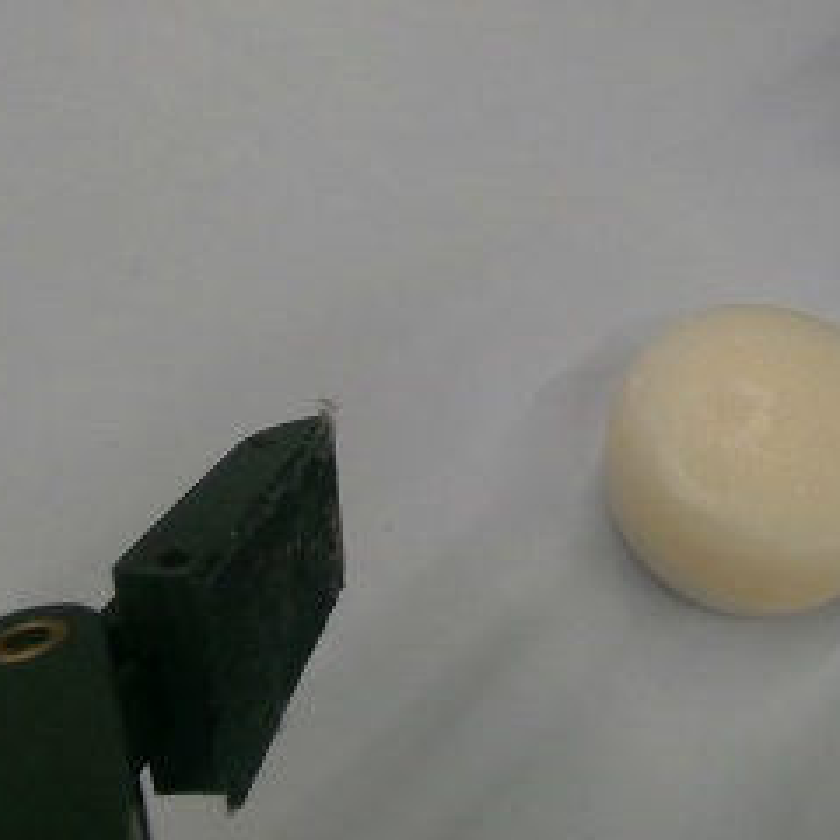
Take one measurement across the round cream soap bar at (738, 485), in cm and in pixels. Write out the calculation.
Physical size ~ 6.6 cm
Edges: (703, 600), (792, 313)
Size in pixels = sqrt((792 - 703)**2 + (600 - 313)**2) = 300 px
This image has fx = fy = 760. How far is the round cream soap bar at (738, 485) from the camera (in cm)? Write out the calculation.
Distance from the camera = focal length * physical size / size in pixels = 760 * 6.6 / 300 = 16.7 cm
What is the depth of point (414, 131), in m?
0.254
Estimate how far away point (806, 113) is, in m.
0.268
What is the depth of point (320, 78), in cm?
26.9
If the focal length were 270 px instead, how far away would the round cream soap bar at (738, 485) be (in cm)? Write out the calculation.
Distance from the camera = focal length * physical size / size in pixels = 270 * 6.6 / 300 = 5.9 cm
